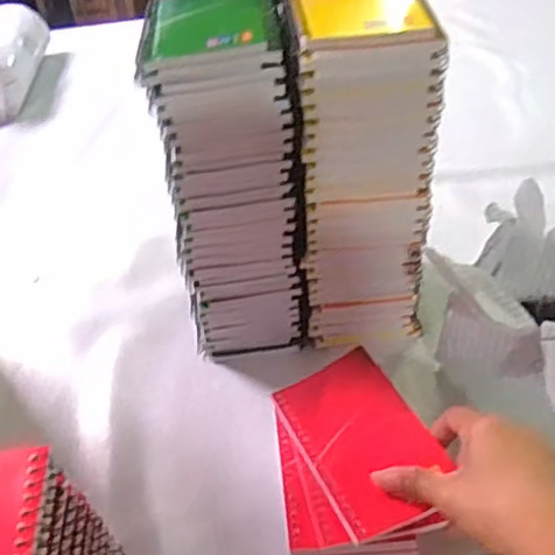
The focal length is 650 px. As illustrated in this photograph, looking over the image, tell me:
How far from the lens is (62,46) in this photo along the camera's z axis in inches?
44.58

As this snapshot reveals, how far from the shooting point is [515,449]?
379 millimetres

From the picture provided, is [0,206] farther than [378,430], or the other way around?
[0,206]

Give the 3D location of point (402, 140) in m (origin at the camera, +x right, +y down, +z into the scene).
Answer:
(0.085, -0.094, 0.467)

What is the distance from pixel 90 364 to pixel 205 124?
269 mm

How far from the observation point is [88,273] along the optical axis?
0.695 meters

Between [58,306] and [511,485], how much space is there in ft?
1.535

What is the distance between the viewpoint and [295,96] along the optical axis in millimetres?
447

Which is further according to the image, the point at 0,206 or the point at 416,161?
the point at 0,206

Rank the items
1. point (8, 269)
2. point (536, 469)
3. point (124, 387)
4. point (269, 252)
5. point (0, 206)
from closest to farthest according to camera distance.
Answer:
point (536, 469) < point (269, 252) < point (124, 387) < point (8, 269) < point (0, 206)

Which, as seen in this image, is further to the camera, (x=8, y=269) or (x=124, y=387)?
(x=8, y=269)

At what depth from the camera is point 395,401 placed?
1.526ft

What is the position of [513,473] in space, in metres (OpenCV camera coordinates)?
(0.128, 0.108, 0.368)

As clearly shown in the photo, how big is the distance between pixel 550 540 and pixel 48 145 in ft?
2.558

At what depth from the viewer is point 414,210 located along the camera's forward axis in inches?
19.74

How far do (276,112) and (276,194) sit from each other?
0.067 metres

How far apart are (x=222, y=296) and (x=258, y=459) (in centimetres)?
13.8

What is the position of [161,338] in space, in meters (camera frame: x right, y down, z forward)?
(-0.113, 0.059, 0.623)

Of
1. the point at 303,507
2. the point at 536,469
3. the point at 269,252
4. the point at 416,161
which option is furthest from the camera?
the point at 269,252

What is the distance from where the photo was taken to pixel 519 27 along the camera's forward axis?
3.521ft

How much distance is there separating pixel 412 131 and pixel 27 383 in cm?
39.4

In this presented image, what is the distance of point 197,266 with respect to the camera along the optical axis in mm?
532

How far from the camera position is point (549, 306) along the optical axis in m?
0.593
